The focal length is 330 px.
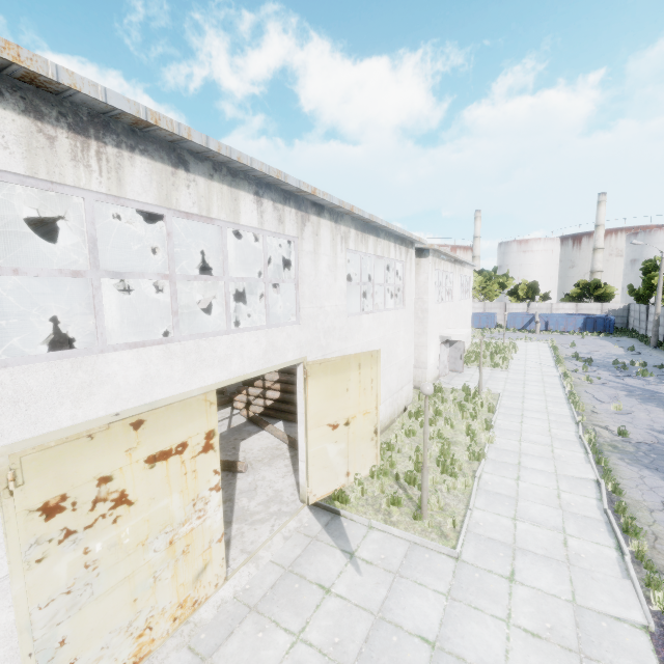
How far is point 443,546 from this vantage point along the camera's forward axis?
7250 millimetres

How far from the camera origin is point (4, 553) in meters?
3.66

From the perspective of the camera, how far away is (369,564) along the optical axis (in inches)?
274

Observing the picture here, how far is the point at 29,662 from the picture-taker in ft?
12.7

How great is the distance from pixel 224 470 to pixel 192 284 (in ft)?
55.6

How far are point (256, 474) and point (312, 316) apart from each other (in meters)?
5.41

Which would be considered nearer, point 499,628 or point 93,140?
point 93,140

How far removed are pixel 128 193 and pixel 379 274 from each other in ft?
43.7

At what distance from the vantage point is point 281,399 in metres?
14.8

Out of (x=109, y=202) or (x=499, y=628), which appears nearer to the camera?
(x=109, y=202)

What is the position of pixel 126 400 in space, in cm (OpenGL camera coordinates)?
(-291, -97, -469)

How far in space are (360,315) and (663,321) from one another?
39.9m

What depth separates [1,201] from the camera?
10.6 m

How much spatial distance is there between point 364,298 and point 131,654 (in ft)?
48.6

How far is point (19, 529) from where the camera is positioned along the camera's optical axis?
372 cm

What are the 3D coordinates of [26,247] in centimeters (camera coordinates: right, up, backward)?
(-1467, 406, -1594)

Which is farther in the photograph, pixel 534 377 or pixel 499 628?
pixel 534 377

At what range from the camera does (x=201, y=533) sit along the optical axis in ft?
19.3

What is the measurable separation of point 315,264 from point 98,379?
558 centimetres

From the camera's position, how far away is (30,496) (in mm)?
3797

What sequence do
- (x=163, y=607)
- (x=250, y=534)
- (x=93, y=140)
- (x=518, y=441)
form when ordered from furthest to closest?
(x=518, y=441)
(x=250, y=534)
(x=163, y=607)
(x=93, y=140)

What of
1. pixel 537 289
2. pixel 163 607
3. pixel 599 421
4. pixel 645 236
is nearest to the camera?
pixel 163 607

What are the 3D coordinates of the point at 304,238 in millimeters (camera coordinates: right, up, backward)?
(-677, 2311, -8172)
